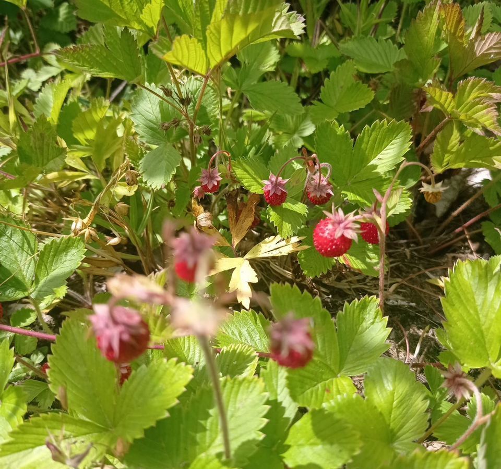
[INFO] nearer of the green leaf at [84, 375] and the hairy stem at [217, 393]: the hairy stem
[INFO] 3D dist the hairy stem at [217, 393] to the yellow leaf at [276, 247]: 10 cm
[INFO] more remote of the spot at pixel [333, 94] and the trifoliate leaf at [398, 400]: the spot at pixel [333, 94]
